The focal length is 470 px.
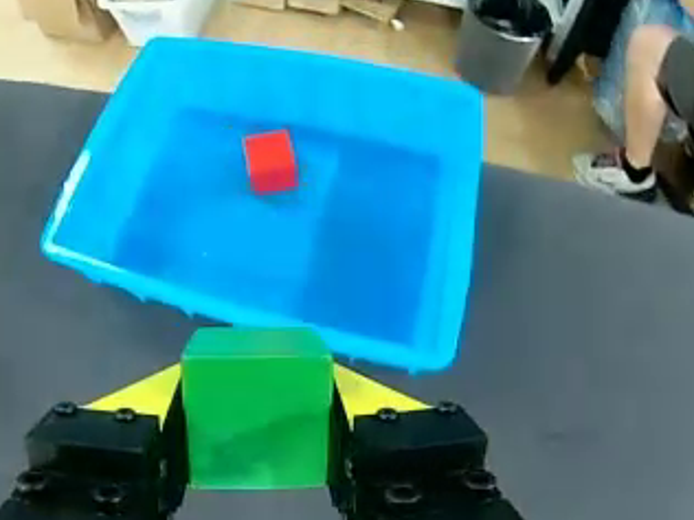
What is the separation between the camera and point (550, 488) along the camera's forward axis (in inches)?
9.83

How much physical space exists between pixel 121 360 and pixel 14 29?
168.8cm

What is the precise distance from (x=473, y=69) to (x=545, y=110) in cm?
25.8

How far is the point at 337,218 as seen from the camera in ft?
0.993

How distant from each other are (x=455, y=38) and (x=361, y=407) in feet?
4.797

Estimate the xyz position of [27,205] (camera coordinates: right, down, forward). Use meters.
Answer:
(-0.245, -0.037, 0.296)

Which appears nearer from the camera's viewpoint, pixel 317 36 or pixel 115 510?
pixel 115 510

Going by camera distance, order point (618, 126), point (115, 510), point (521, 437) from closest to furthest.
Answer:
point (115, 510), point (521, 437), point (618, 126)

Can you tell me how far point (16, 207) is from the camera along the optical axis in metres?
0.294

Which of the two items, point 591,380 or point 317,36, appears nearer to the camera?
point 591,380

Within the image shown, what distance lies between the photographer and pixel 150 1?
45.56 inches

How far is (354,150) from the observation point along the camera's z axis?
0.320m

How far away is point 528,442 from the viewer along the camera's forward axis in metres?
0.260

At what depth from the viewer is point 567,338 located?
0.284 meters

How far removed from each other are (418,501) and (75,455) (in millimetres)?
61

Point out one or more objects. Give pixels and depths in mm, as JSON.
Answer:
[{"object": "green cube", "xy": [258, 407], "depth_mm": 99}]

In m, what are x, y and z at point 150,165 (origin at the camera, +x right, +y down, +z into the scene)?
(-0.140, -0.066, 0.307)

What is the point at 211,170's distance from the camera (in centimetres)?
31.1
